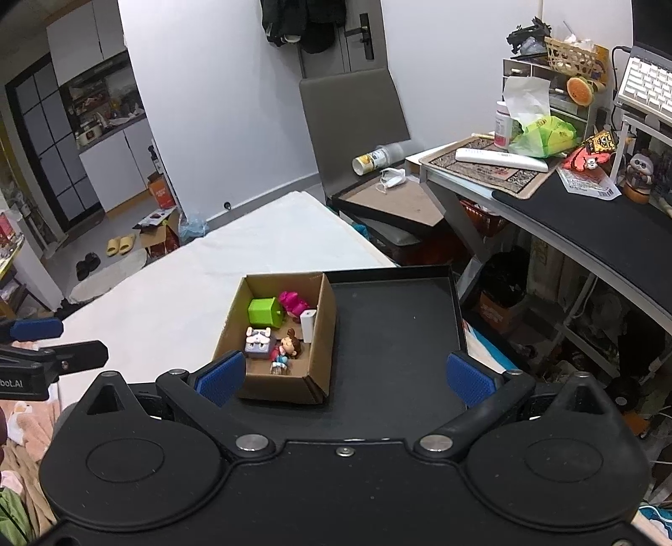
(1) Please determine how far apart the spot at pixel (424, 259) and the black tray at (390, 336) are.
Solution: 38.8 centimetres
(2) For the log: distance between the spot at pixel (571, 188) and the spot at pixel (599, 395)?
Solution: 45.5 centimetres
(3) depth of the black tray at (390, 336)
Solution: 50.7 centimetres
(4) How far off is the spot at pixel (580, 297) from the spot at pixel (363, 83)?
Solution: 93.0 centimetres
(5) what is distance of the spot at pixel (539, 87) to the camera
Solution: 42.0 centimetres
